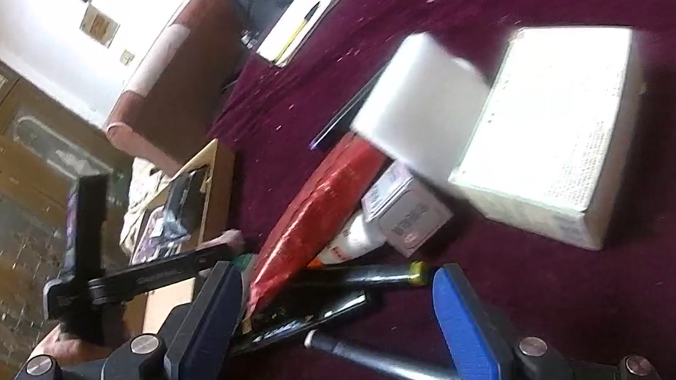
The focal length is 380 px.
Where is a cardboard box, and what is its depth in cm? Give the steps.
Location: (404, 210)
Edges: (381, 230), (426, 186)
Span in the image = sqrt((426 - 381)^2 + (230 - 186)^2) = 63 px
Actual span: about 3.4 cm
Depth = focal length * actual span / span in the image = 380 * 3.4 / 63 = 20.5 cm
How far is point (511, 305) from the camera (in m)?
0.164
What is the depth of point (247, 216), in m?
0.409
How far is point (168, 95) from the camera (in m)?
1.464
